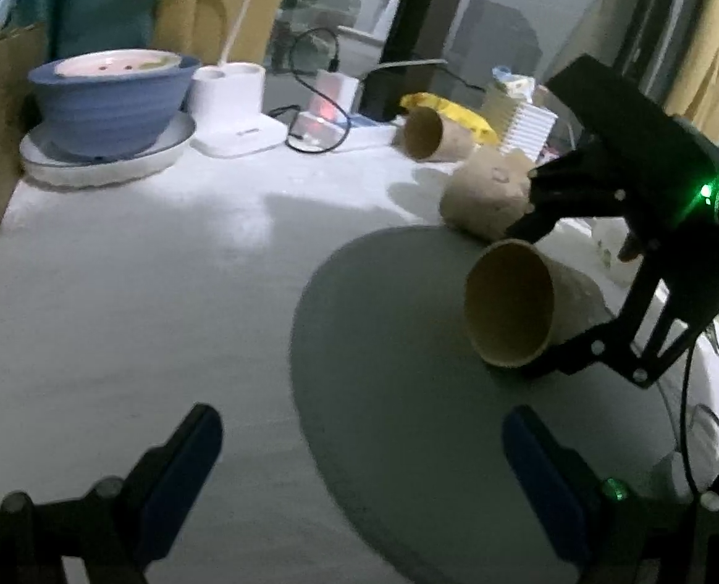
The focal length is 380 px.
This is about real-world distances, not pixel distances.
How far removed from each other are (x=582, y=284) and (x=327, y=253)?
171 mm

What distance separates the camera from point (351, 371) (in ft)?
0.61

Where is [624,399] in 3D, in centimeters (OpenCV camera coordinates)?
(20.1, 7.9, 22.6)

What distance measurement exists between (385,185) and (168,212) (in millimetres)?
217

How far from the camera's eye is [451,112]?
486mm

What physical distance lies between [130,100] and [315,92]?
23.8cm

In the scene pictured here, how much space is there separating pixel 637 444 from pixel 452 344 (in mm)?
159

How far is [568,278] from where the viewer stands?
0.644ft

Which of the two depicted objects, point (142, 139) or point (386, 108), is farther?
point (386, 108)

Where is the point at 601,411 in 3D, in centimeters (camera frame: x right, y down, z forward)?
(16.5, 8.0, 21.0)

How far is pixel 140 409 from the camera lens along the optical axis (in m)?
0.14

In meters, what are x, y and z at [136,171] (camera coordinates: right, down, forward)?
(-0.177, -0.098, 0.253)

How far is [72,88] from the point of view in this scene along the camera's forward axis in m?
0.18

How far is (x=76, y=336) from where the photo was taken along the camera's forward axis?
5.87 inches

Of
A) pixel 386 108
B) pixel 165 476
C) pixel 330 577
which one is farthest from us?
pixel 386 108

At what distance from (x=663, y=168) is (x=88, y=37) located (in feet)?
1.53

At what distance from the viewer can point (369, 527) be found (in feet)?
0.42

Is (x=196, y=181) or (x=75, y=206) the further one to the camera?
(x=196, y=181)

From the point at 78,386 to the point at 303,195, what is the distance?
23.5cm

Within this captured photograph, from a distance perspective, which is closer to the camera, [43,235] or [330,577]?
[330,577]

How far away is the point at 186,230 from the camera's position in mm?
235

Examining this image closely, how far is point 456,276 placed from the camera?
278 mm

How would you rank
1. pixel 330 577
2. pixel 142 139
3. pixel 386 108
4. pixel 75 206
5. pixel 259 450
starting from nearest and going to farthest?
1. pixel 330 577
2. pixel 259 450
3. pixel 75 206
4. pixel 142 139
5. pixel 386 108
